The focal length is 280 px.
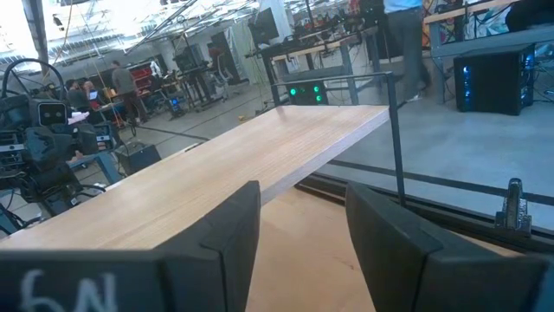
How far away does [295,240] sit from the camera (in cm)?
37.4

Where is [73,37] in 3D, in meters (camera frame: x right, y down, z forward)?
(-3.096, -1.779, 4.248)

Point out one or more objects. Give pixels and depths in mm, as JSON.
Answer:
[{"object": "plank", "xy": [251, 156], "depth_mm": 289}]

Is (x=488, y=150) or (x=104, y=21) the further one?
(x=104, y=21)

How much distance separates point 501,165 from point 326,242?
1908 millimetres

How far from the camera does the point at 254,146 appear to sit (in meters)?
0.313

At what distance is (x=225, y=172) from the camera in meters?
0.271

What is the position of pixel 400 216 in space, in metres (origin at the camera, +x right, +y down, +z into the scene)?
(0.035, 0.017, 0.077)

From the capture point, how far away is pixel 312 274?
12.31 inches

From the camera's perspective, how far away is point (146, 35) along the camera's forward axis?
4.519m

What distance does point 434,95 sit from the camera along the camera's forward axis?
10.610 ft

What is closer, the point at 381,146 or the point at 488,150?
the point at 488,150

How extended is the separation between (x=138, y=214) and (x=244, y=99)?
5162 millimetres

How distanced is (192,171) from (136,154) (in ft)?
8.162

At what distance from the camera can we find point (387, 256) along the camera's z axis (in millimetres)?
74

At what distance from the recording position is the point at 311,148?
10.17 inches

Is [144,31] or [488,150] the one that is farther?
[144,31]

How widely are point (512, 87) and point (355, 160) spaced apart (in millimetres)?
1368
